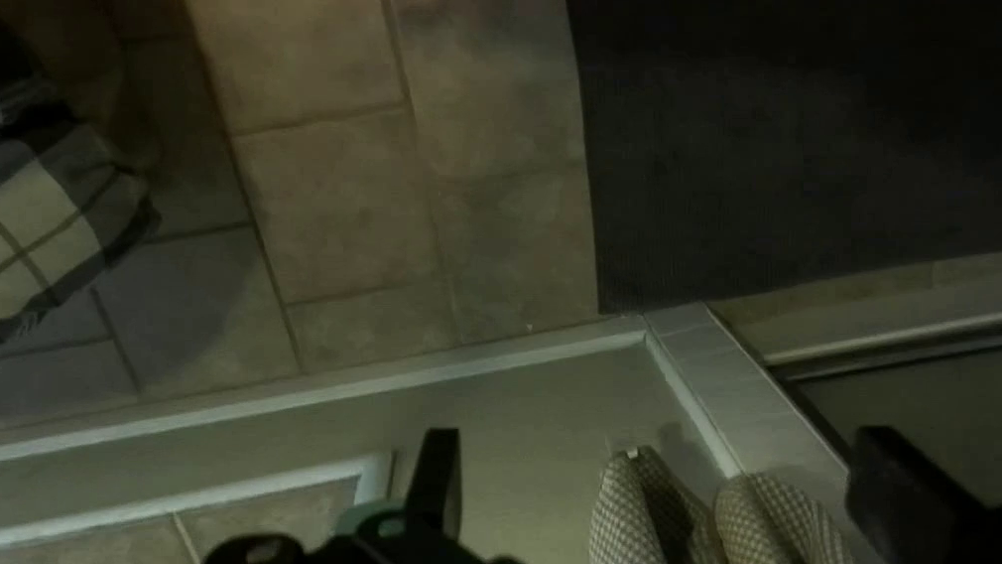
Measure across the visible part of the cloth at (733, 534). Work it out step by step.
Actual size: about 21.3 cm
Edge pixels: (589, 534), (840, 534)
Size in pixels = 840 - 589 = 251 px
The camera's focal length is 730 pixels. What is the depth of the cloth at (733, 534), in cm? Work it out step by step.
Distance from the camera = focal length * actual size / size in pixels = 730 * 21.3 / 251 = 61.9 cm
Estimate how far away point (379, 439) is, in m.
1.13
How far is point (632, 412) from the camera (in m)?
1.10
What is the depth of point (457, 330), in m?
1.36
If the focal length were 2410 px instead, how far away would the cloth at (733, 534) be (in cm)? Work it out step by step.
Distance from the camera = focal length * actual size / size in pixels = 2410 * 21.3 / 251 = 204.5 cm
